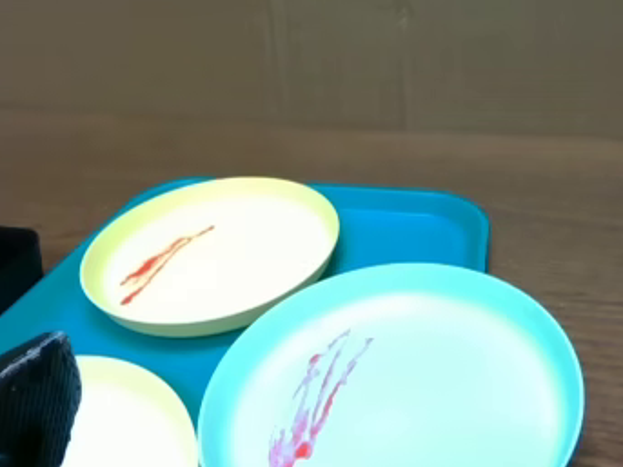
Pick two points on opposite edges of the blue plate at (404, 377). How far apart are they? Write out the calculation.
Actual size ≈ 18.9 cm
Edges: (217, 370), (580, 370)
Size in the image = 580 − 217 = 363 px
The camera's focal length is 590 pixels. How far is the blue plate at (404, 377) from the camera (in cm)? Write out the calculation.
Depth = focal length × actual size / size in the image = 590 × 18.9 / 363 = 30.7 cm
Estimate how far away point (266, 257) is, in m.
0.442
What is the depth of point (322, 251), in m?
0.435
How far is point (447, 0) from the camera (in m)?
0.593
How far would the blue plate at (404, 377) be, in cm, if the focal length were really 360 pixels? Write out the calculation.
Depth = focal length × actual size / size in the image = 360 × 18.9 / 363 = 18.7 cm
